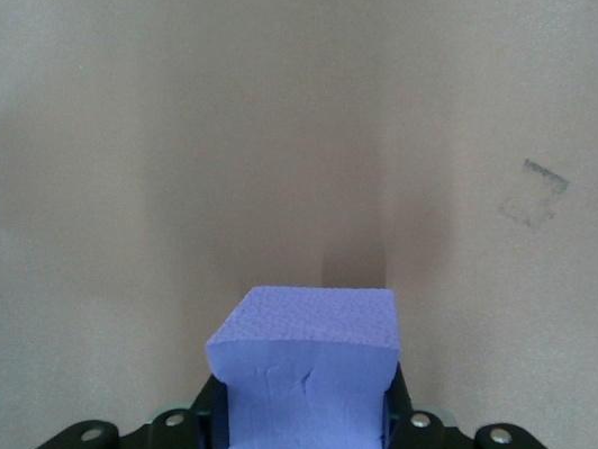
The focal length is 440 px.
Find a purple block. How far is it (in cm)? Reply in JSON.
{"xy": [304, 358], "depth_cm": 13.4}
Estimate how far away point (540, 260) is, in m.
0.19
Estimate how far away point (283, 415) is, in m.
0.14
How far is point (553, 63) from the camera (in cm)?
17.6
